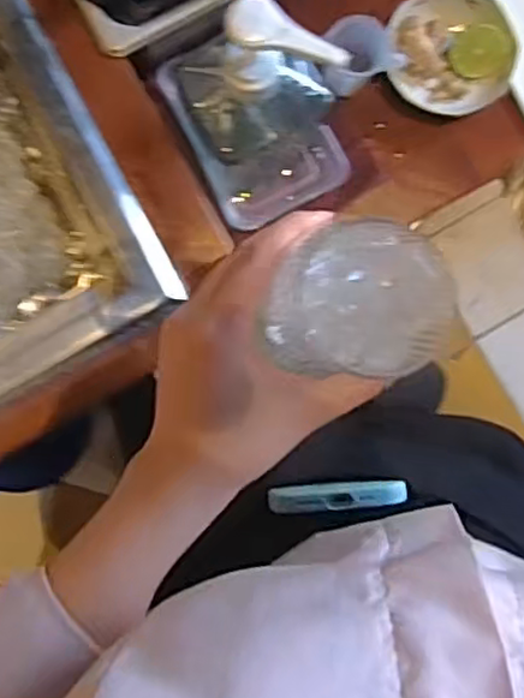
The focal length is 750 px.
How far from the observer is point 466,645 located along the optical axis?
239 millimetres

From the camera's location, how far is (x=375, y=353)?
1.017 ft

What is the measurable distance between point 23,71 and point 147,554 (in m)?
0.385

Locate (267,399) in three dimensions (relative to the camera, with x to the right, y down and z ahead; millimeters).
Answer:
(1, 19, 344)

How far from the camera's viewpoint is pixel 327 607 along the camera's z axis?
10.24 inches

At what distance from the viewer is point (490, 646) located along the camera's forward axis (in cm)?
23.8

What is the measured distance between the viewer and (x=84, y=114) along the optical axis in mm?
537

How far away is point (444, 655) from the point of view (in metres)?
0.238

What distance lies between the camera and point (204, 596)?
0.916 feet

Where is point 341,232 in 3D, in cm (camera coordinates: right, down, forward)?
(3.3, -5.2, 31.5)

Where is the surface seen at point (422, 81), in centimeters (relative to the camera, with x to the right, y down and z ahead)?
(15.1, -25.8, 68.2)

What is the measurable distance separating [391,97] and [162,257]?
302 mm

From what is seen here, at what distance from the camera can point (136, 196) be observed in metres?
0.547

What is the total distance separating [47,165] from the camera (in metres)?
0.563
